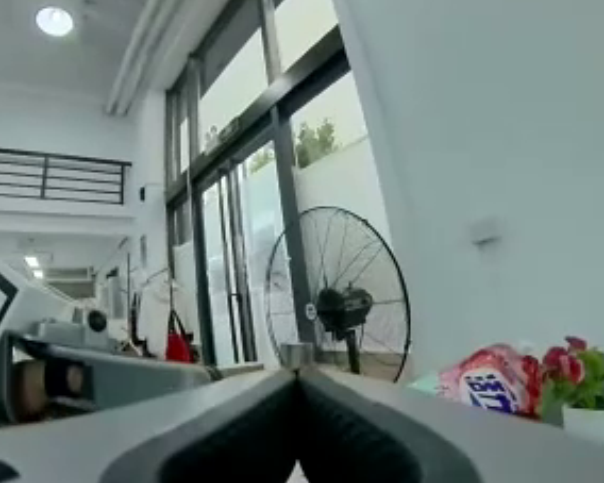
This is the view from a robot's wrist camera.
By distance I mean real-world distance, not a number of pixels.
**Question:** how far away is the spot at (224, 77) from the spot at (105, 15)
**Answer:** About 230 cm, straight-line.

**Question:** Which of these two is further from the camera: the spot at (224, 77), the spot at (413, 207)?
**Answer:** It would be the spot at (224, 77).

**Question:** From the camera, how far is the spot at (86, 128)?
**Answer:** The spot at (86, 128) sits about 439 cm away.

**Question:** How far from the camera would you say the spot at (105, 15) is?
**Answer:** Depth: 340 cm.

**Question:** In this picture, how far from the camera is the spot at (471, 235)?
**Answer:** The spot at (471, 235) sits about 108 cm away.

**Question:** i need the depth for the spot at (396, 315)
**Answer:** Around 130 cm.

